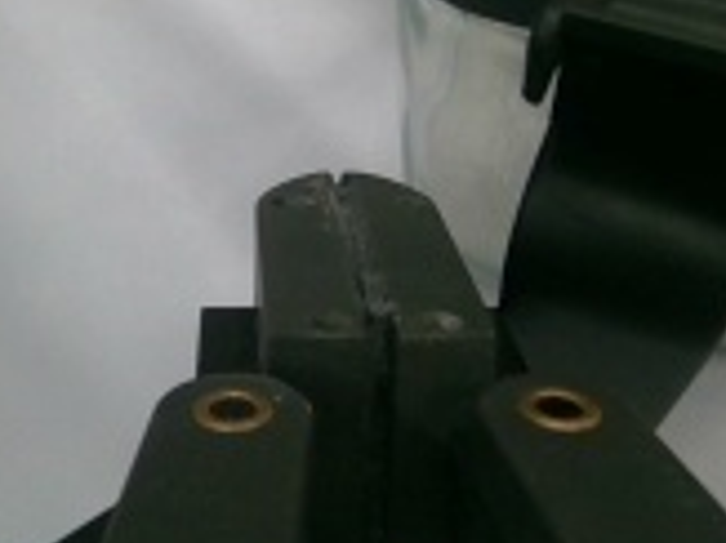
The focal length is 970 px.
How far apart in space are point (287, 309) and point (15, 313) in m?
0.10

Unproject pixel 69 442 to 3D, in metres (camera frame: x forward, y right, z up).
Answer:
(0.151, -0.047, -0.027)

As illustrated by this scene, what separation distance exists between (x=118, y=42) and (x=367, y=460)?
5.03 inches

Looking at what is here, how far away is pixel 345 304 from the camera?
8.1 centimetres

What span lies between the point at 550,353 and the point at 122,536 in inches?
1.69

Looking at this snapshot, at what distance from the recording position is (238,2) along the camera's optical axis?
0.602 ft

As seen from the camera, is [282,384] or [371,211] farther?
[371,211]

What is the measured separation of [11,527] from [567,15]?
0.382 feet

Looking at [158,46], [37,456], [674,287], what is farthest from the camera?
[158,46]

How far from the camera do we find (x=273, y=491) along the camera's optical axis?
62mm

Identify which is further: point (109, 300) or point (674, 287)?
point (109, 300)

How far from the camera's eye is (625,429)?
0.232 feet

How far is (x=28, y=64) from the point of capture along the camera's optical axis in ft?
0.60

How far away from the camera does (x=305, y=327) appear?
0.256ft

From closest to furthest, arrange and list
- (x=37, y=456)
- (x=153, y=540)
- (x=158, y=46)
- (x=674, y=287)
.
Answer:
1. (x=153, y=540)
2. (x=674, y=287)
3. (x=37, y=456)
4. (x=158, y=46)

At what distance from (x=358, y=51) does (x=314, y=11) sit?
1.3 centimetres

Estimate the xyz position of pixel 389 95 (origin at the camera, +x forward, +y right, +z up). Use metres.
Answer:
(0.172, 0.004, 0.031)

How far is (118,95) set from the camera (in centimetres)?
17.8

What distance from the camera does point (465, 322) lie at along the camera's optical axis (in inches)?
3.10

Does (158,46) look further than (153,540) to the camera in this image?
Yes

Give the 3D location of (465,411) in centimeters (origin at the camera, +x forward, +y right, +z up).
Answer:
(7.5, 0.7, -1.0)

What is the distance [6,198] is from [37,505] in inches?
2.22

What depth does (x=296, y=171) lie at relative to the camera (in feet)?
0.55
